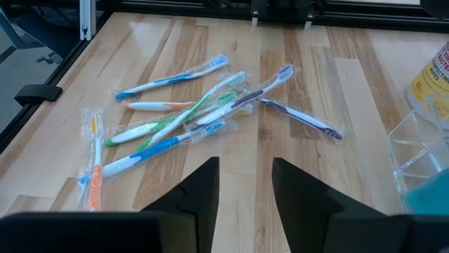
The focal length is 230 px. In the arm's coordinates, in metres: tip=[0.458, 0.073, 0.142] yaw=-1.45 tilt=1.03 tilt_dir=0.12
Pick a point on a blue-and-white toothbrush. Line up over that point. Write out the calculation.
Blue-and-white toothbrush: pixel (220, 60)
Going straight down, the gripper lands at: (234, 240)
Gap right in the picture ≈ -0.017 m
Gap up in the picture ≈ 0.267 m
Picture right, in the arm's axes = (cos(yaw), sin(yaw)) = (cos(-1.45), sin(-1.45)) = (0.121, -0.993)
Picture up, in the arm's axes = (-sin(yaw), cos(yaw)) = (0.993, 0.121)
Move = gap right · picture right + gap up · picture up = -0.017 · (0.121, -0.993) + 0.267 · (0.993, 0.121) = (0.263, 0.049) m
New position = tip + move = (0.458, 0.073) + (0.263, 0.049) = (0.721, 0.122) m
Length of the move = √(0.263² + 0.049²) = 0.268 m
Lined up to begin with (within 0.02 m)? 0.268 ≥ 0.02, so no
